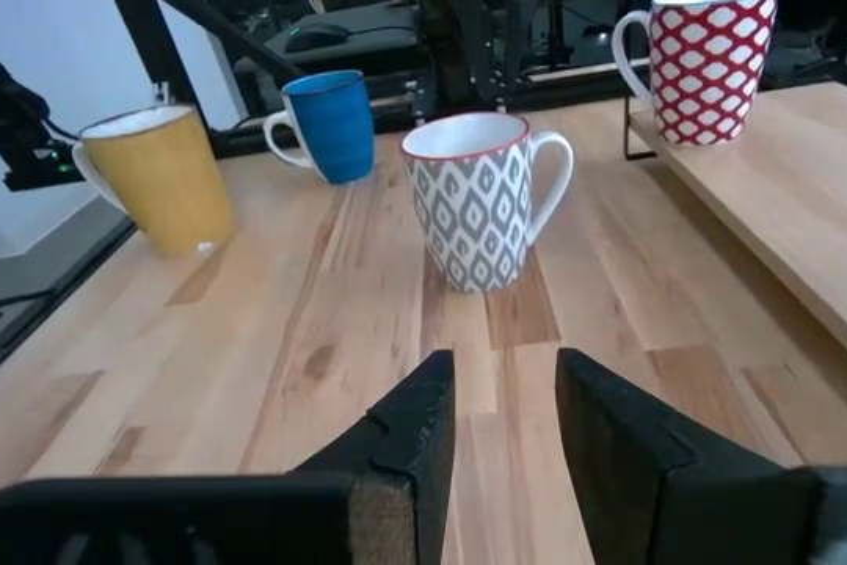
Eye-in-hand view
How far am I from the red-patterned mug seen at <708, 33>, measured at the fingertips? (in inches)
13.6in.
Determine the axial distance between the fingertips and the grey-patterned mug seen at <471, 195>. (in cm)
21.2cm.
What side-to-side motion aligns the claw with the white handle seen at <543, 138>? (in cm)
4.2cm to the right.
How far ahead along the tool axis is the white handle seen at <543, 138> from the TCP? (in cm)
24.9cm.
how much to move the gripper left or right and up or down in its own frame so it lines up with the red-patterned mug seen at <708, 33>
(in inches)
6.3in to the right and 3.8in up.
